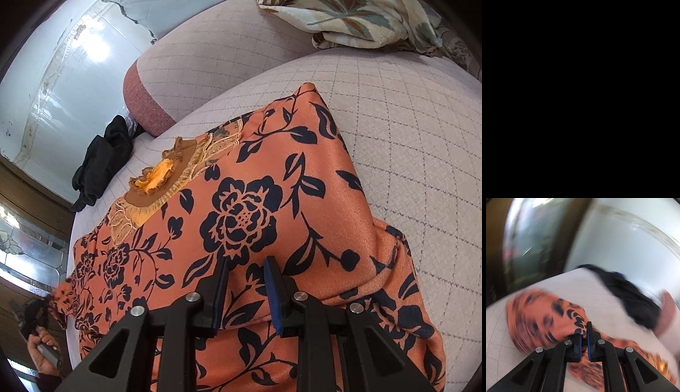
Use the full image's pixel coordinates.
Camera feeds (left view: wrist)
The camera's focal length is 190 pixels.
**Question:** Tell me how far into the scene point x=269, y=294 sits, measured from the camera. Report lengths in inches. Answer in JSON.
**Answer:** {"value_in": 3.4}

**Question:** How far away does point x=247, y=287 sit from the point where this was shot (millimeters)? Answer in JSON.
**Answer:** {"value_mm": 115}

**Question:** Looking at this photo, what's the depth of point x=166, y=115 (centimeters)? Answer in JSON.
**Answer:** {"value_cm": 34.1}

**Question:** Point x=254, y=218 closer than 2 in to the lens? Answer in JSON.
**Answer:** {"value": false}

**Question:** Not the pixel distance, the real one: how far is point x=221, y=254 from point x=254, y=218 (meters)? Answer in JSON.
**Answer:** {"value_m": 0.036}

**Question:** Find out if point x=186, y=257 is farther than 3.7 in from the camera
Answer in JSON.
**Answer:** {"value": true}

